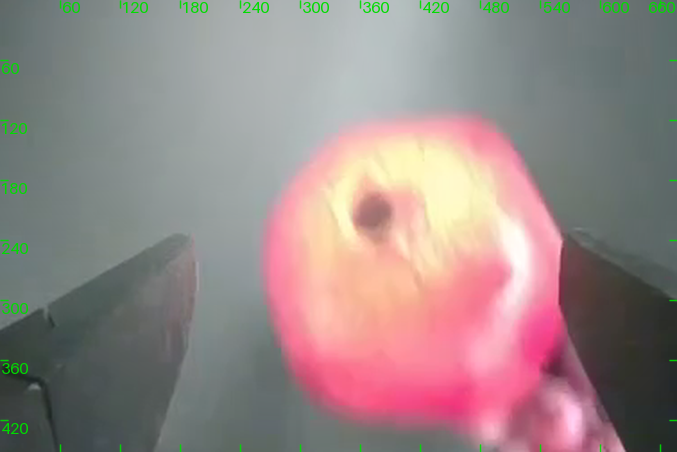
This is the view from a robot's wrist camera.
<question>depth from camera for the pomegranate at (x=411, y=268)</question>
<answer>Its depth is about 4.9 inches.</answer>
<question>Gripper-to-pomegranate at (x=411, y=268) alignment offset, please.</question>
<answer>I'd say 0.2 inches to the right and 0.3 inches down.</answer>
